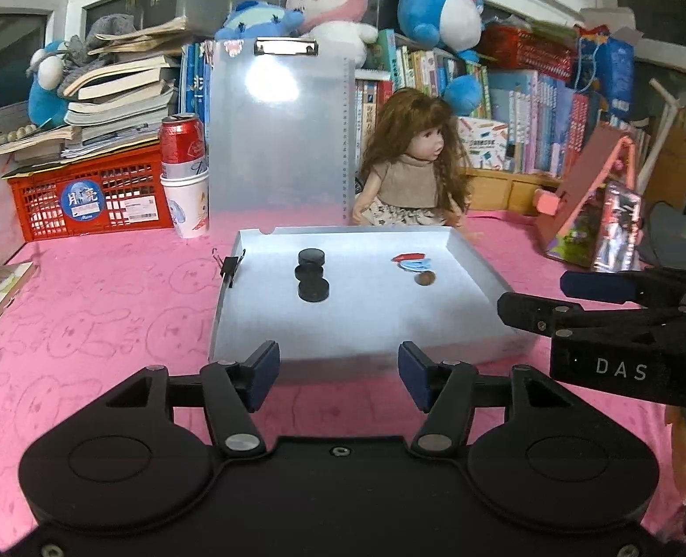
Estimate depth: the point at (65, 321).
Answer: 27cm
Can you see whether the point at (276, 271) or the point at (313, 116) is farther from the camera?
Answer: the point at (313, 116)
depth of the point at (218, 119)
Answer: 42cm
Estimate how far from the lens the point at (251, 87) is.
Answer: 42cm
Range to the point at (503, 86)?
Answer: 53cm
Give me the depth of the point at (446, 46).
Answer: 49cm
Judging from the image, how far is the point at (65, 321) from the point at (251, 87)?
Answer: 41cm
